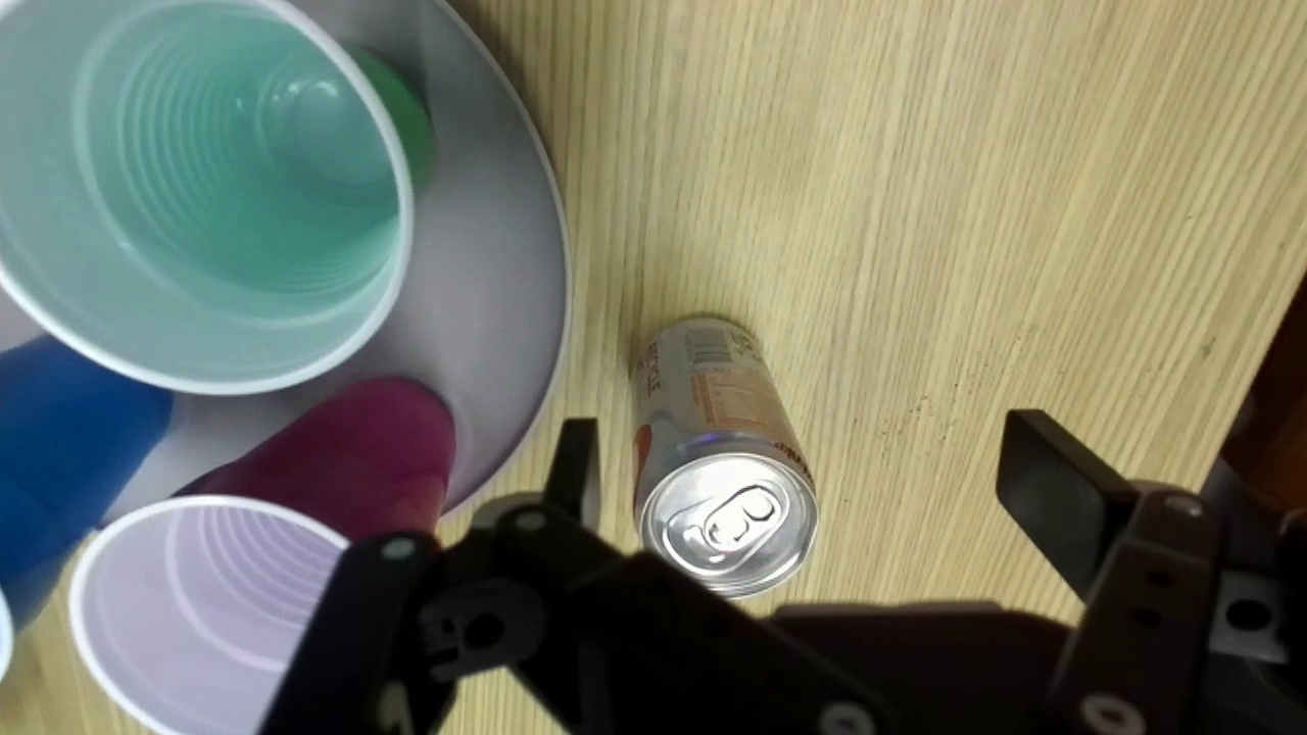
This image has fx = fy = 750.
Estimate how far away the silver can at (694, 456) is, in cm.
22.7
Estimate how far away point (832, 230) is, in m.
0.292
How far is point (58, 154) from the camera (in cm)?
16.9
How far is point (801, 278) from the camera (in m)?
0.300
